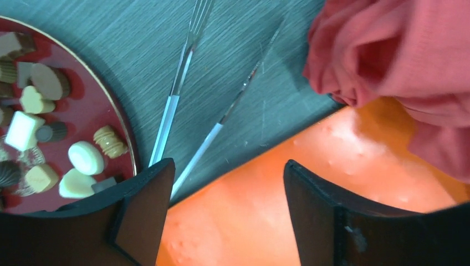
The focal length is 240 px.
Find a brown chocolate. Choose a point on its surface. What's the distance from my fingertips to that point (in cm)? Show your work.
Where the fingertips would meet: pixel (227, 165), depth ≈ 14.9 cm
Brown chocolate: pixel (49, 80), depth ≈ 22.3 cm
Ahead = object depth - fingertip depth = 22.3 - 14.9 = 7.4 cm
Right of the fingertips ≈ -16.9 cm
Down from the fingertips ≈ -7.0 cm
Total distance = √(ahead² + right² + down²) = √(7.4² + (-16.9)² + (-7.0)²) = 19.7 cm
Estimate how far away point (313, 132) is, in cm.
22.7
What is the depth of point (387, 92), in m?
0.13
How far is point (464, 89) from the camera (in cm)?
11.9
